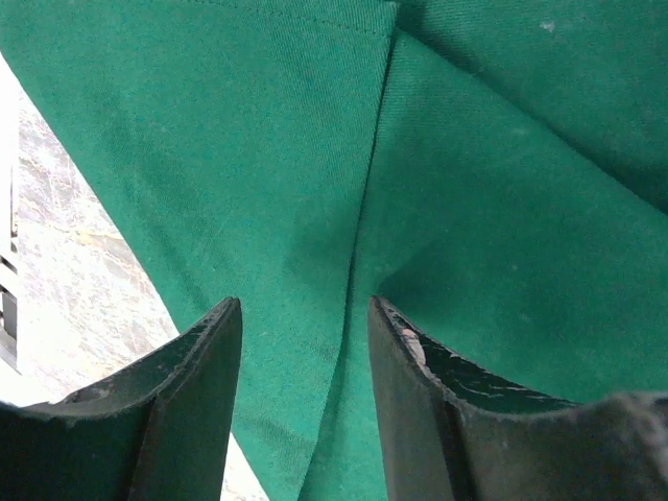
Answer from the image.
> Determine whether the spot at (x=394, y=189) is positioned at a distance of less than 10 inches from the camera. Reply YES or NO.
YES
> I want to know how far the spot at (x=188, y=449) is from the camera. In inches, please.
3.1 inches
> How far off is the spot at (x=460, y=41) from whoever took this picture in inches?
4.7 inches
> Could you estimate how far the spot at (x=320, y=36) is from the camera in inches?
5.0 inches
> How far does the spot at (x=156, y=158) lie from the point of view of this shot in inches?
6.5 inches
